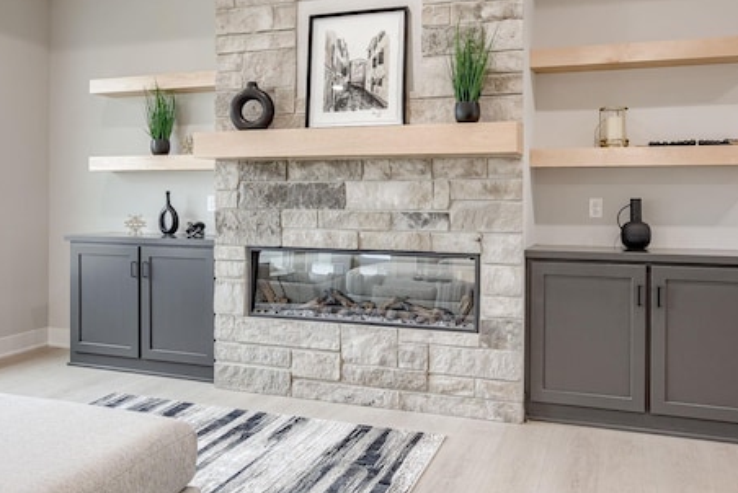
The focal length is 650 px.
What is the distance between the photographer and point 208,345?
13.6ft

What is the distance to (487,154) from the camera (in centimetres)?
333

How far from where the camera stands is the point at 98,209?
5.01m

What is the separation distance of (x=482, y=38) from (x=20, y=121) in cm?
357

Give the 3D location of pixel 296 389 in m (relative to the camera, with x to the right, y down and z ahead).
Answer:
(-0.44, 0.85, 3.92)

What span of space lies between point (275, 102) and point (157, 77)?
1.12 meters

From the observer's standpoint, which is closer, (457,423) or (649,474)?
(649,474)

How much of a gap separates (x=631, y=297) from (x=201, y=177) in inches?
117

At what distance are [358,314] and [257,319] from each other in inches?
25.3

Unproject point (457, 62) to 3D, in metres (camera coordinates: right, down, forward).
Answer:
(0.47, -0.98, 3.40)

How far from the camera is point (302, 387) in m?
3.90

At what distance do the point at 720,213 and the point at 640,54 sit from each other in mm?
985

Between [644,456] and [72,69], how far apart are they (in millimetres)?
4754

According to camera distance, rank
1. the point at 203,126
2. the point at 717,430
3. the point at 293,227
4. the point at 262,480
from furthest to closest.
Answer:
the point at 203,126 > the point at 293,227 > the point at 717,430 > the point at 262,480

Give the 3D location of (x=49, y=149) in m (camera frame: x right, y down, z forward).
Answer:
(-2.58, -0.79, 5.13)

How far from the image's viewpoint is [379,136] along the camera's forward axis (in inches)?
135

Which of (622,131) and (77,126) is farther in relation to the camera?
(77,126)

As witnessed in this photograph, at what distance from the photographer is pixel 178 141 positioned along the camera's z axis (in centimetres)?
471

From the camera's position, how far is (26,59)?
487 cm

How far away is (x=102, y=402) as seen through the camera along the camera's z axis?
12.3 feet

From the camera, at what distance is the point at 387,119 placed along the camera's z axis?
11.8ft

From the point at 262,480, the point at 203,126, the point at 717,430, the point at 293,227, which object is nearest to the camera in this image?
the point at 262,480

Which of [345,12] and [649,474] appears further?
[345,12]
